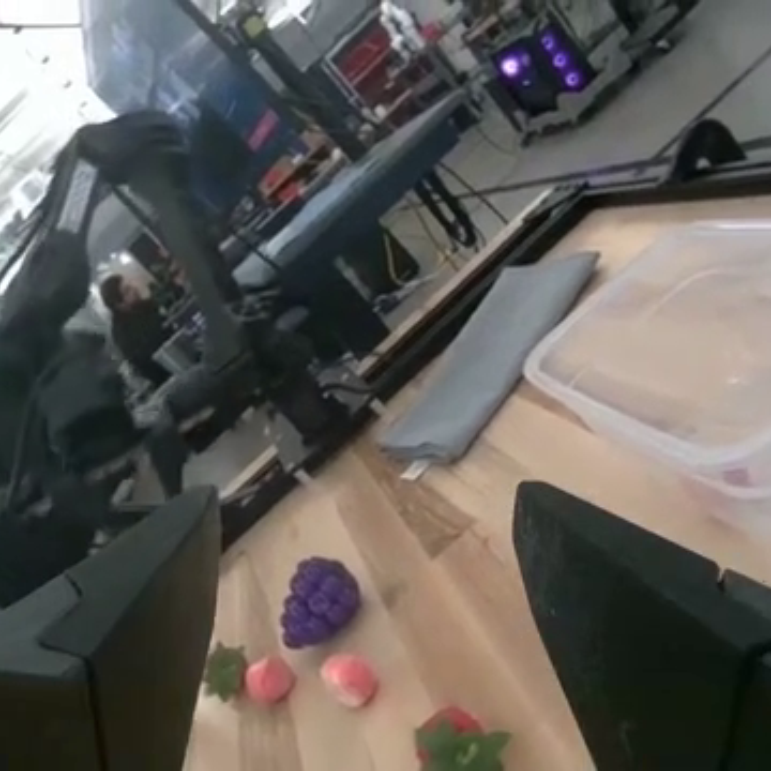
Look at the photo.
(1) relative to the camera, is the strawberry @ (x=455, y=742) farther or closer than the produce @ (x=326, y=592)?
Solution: closer
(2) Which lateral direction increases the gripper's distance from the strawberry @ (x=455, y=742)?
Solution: left
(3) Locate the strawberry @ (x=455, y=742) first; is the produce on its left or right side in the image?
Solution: left
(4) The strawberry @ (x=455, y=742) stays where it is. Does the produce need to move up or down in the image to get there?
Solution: down
